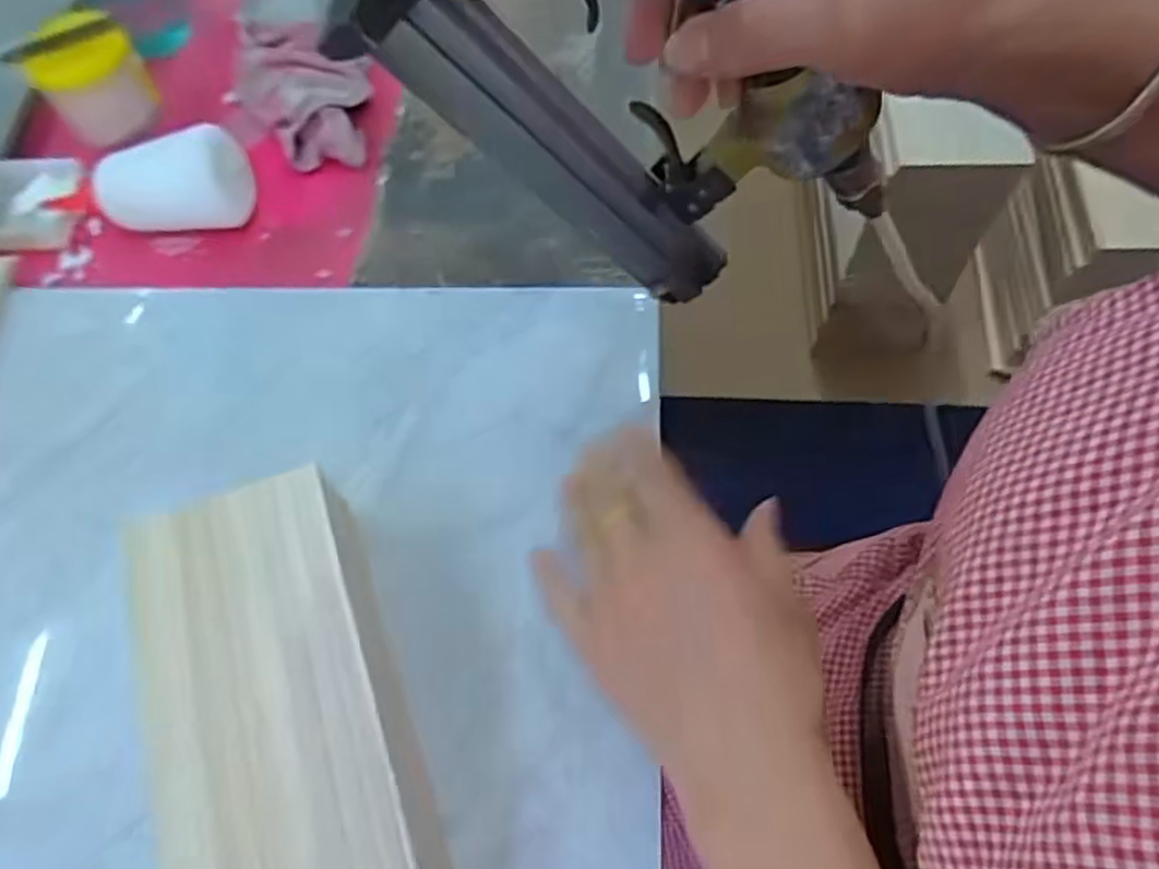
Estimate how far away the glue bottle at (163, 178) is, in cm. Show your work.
Endpoints: (89, 185), (254, 174)
True size ≈ 11.8 cm
Apparent size = √((254 - 89)² + (185 - 174)²) = 165 px
Focal length ≈ 740 px
Depth = focal length · true size / apparent size = 740 · 11.8 / 165 = 52.9 cm
